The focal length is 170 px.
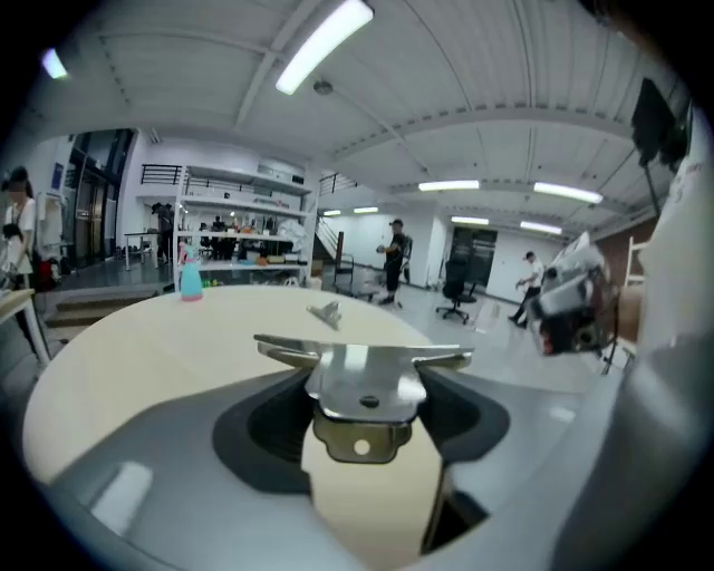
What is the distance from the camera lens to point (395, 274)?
2695 millimetres

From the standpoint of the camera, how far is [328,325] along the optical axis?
19.07 inches

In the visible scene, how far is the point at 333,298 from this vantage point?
72.6 cm

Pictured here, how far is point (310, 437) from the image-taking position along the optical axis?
0.169 meters

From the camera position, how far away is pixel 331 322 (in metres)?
0.484
